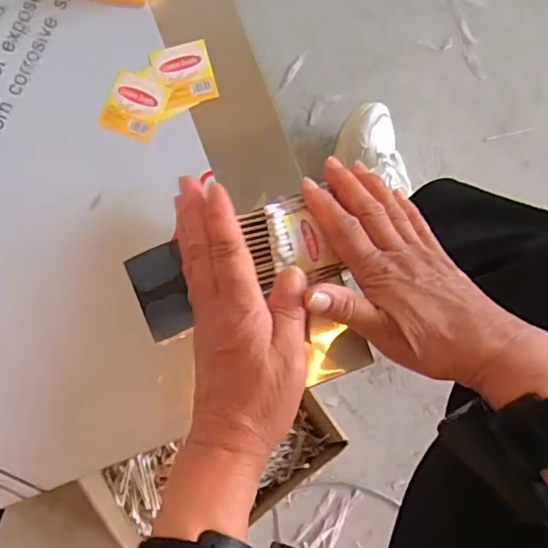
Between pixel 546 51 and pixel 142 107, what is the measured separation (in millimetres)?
775

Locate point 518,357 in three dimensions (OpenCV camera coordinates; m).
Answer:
(0.129, 0.044, 0.285)

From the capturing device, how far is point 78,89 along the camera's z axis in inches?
14.93

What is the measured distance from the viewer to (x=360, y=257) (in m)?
0.33

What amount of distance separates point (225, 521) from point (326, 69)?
2.766 ft

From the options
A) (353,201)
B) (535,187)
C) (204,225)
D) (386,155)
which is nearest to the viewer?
(204,225)

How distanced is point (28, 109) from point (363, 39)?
2.291ft

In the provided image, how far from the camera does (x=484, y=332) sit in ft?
0.98

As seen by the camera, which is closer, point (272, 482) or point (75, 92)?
point (75, 92)

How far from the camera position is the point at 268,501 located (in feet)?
2.45

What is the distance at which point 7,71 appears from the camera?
38.0 cm

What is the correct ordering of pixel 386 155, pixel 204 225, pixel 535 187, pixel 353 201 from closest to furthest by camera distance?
pixel 204 225
pixel 353 201
pixel 386 155
pixel 535 187

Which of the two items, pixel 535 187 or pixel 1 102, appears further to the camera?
pixel 535 187

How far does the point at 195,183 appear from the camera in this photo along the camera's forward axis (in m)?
0.33

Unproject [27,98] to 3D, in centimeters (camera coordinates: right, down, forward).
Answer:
(-17.0, -12.1, 38.1)

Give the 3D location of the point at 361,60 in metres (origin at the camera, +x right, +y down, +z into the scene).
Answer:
(0.151, -0.366, 0.938)

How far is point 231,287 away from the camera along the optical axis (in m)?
0.30

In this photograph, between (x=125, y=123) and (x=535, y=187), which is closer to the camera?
(x=125, y=123)

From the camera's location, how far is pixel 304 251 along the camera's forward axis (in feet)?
1.17

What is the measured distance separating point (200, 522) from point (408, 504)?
7.91 inches

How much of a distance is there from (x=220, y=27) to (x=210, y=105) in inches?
2.24

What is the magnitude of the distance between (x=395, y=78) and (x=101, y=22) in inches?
24.62

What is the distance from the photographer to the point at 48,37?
0.39 meters
